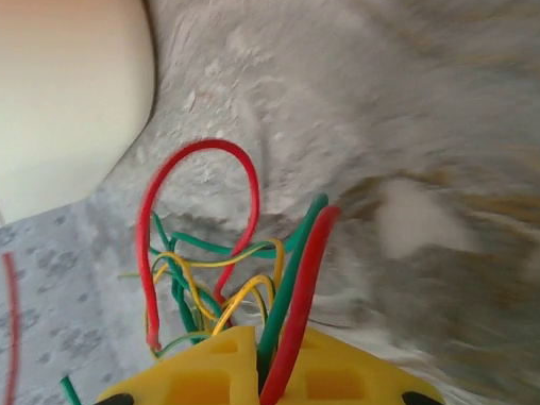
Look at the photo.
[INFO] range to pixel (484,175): 7 centimetres
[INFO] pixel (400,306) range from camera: 10 centimetres
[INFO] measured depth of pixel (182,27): 15 centimetres
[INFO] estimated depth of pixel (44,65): 14 centimetres
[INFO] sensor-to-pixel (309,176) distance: 11 centimetres
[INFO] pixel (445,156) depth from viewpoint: 8 centimetres
